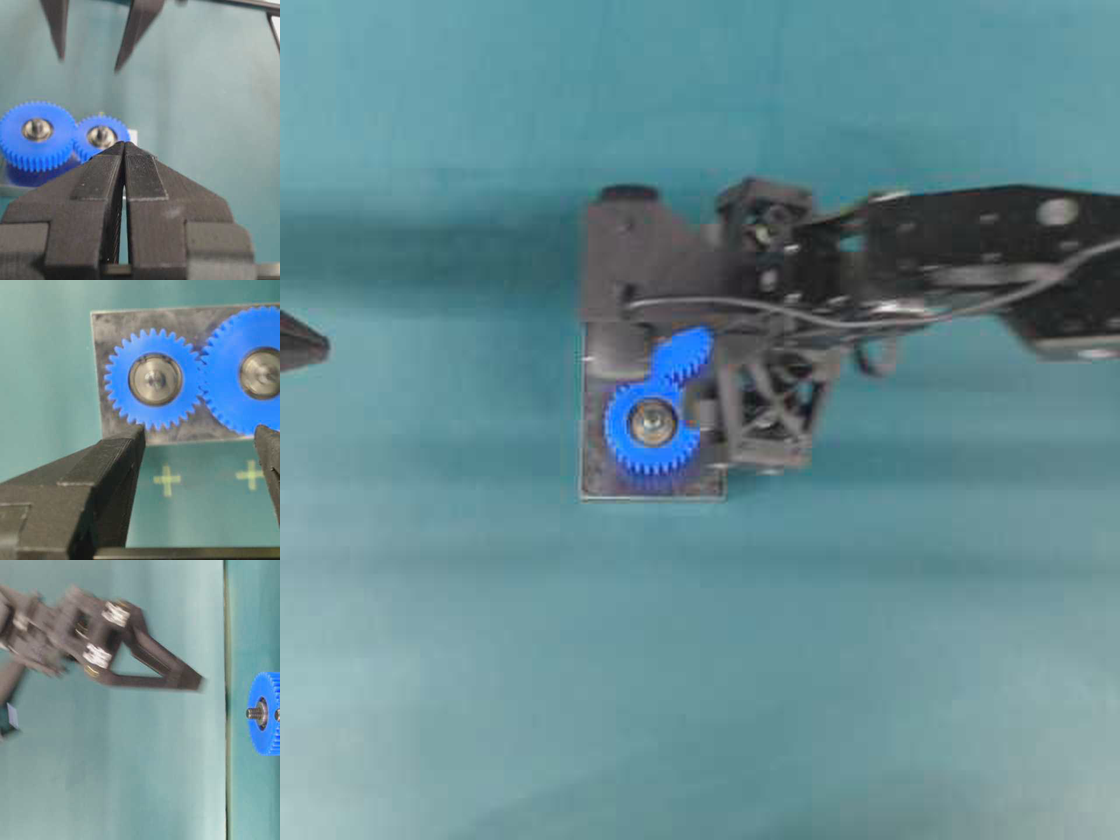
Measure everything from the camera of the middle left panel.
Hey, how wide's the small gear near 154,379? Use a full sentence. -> The real width of the small gear near 154,379 is roughly 5.9 cm.
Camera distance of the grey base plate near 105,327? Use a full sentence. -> The grey base plate near 105,327 is at a depth of 27.0 cm.
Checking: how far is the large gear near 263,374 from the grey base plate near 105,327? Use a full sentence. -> The direct distance between the large gear near 263,374 and the grey base plate near 105,327 works out to 11.7 cm.
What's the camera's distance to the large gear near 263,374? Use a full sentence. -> From the lens, the large gear near 263,374 is about 23.3 cm away.
